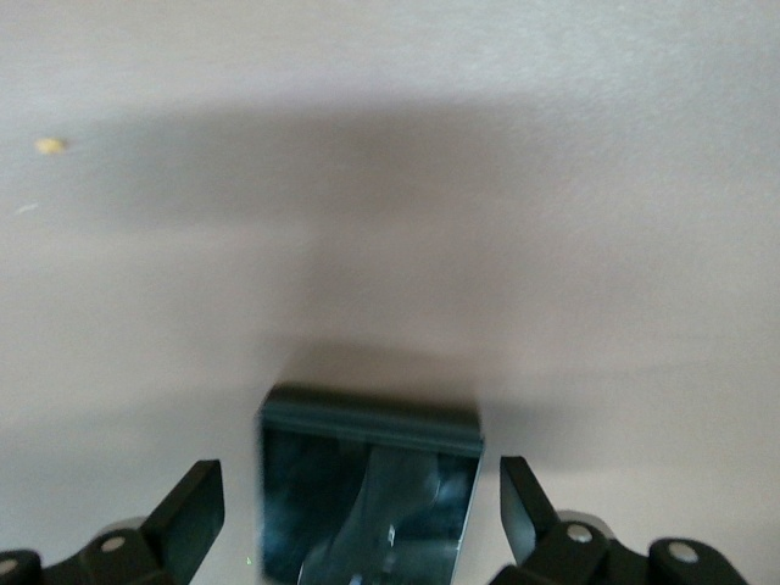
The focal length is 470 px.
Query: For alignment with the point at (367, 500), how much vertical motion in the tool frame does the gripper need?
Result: 0.6 cm down
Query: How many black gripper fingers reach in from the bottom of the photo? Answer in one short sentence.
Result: There are two black gripper fingers.
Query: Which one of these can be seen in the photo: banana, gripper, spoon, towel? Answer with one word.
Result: Gripper
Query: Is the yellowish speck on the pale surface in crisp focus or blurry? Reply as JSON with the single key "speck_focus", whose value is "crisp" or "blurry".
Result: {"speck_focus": "blurry"}
